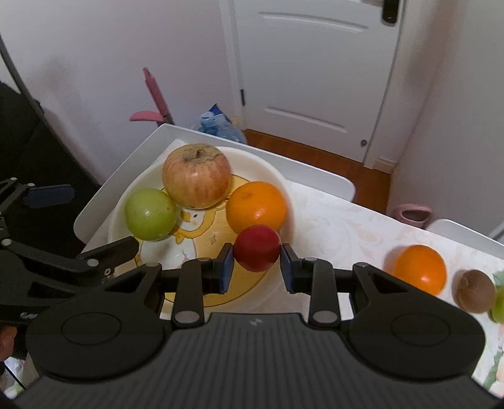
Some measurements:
Suppose one were moved onto the camera's line of sight to the other, both keeping their distances. Which of the small red fruit at (257, 248) or the orange at (256, 206) would be blocked?
Answer: the orange
If the two objects were actually the same size, which would look bigger in the image, the orange at (256, 206) or the small red fruit at (257, 248)?
Answer: the small red fruit
